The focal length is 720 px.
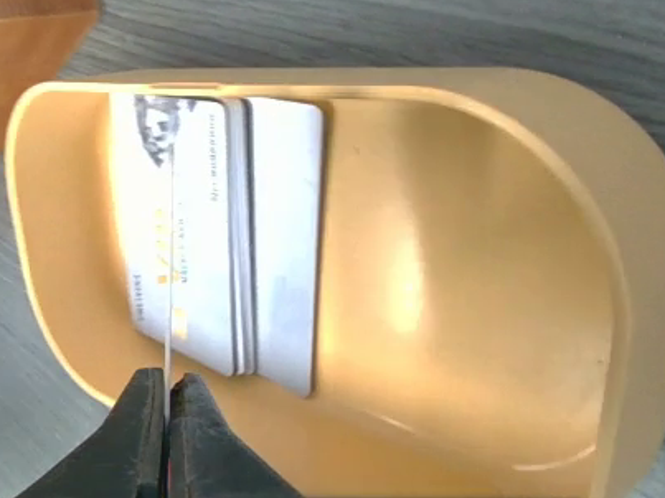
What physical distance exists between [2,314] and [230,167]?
8.84 inches

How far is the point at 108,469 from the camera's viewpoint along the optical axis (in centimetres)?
8.5

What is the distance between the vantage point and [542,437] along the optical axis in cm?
17.0

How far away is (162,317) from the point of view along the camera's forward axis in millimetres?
235

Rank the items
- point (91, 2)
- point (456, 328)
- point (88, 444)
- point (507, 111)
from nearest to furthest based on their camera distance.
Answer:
point (88, 444) < point (507, 111) < point (456, 328) < point (91, 2)

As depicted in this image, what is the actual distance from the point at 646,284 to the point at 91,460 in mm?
87

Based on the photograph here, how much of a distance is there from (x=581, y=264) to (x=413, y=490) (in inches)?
2.68

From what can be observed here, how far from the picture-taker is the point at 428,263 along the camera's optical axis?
17.6cm

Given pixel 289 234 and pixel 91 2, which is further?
pixel 91 2

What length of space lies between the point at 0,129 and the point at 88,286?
9.2 cm

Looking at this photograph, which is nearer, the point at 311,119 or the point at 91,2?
the point at 311,119

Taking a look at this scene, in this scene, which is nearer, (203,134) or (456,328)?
(456,328)

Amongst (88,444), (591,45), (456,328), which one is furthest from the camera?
(456,328)

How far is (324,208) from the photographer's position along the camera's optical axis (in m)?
0.189

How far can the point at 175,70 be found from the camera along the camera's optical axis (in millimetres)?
206

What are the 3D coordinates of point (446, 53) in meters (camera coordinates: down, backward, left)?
(-0.042, -0.165, -0.023)

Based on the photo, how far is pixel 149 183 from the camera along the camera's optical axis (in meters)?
0.221

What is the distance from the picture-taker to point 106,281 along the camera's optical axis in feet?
0.809

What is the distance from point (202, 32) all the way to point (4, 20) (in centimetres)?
6.2

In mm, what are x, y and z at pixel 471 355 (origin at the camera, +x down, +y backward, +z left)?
(25, -176, -31)

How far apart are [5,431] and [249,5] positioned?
1.061 ft

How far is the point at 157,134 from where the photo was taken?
212 millimetres

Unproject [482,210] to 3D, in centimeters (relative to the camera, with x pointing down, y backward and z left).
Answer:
(-0.8, -16.3, -3.1)
